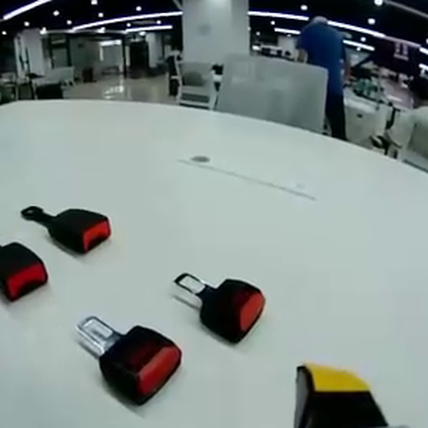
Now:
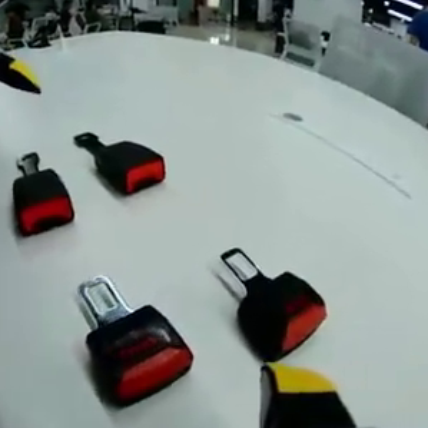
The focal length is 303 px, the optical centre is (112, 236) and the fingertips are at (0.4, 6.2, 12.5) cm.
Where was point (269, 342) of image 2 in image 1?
[231, 329]
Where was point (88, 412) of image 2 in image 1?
[117, 415]
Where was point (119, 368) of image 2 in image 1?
[134, 373]
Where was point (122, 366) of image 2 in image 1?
[136, 371]
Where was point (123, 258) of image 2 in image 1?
[98, 300]
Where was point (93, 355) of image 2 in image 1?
[107, 373]
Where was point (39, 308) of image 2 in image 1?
[46, 353]
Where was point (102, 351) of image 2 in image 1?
[114, 367]
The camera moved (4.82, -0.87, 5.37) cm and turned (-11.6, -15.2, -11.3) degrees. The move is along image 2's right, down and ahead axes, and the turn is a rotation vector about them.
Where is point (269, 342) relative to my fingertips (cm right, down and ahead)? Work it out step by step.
In image 1: (231, 329)
Lens distortion: too large to triangulate
Estimated depth ≈ 15.3 cm
Right of the camera ≈ 9.3 cm
Down from the camera ≈ 6.3 cm
From the fingertips = (right, down, depth) - fingertips = (9.3, 6.3, 15.3) - (0.4, 6.2, 12.5) = (8.9, 0.1, 2.8) cm
Between the fingers? no
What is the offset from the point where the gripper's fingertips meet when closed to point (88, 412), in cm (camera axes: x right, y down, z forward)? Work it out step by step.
In image 1: (117, 415)
Lens distortion: large, but it has little effect on this depth
Corrected for the turn = (117, 415) rotated by (11.6, 15.2, 11.3) degrees = (167, 349)
Shift in x = 167 - 88 = 79 px
Pixels from centre = 167 - 112 = 55 px
Depth = (focal length * move right - pixels from centre * move ahead) / shift = (303 * 4.82 - 55 * 5.37) / 79 = (1460.46 - 295.35) / 79 = 1165.11 / 79 = 14.7 cm
Right of the camera ≈ -1.4 cm
Down from the camera ≈ 9.8 cm
From the fingertips = (right, down, depth) - fingertips = (-1.4, 9.8, 14.7) - (0.4, 6.2, 12.5) = (-1.8, 3.6, 2.2) cm
Between the fingers? no
